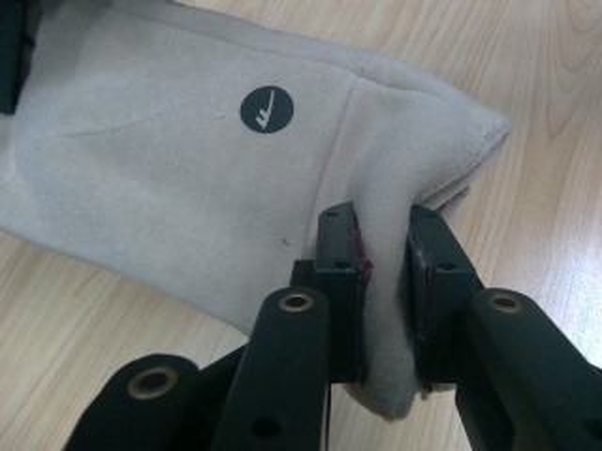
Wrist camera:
**Question:** Quick check: how far is pixel x=516, y=119 from pixel x=70, y=305? Report lengths in inches. Roughly is fine. Digits only.
**Answer:** 11

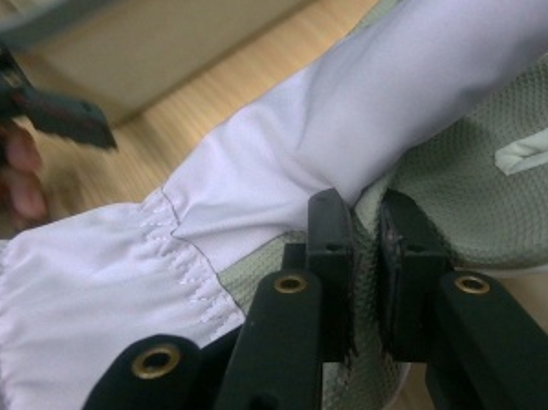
**Question:** Quick check: how far is pixel x=409, y=312 from pixel x=209, y=81? Report lengths in inches. Roughly is fine. Digits only.
**Answer:** 10

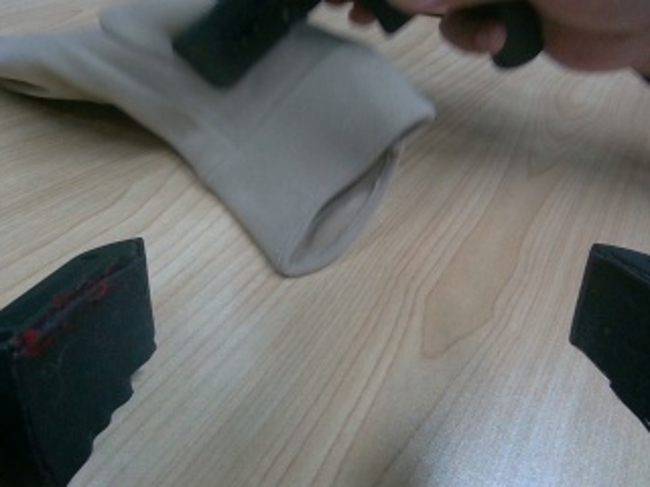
**Question:** Quick check: how far is pixel x=131, y=161 from pixel x=295, y=61? Report lengths in inches. Roughly is fine. Digits only.
**Answer:** 3

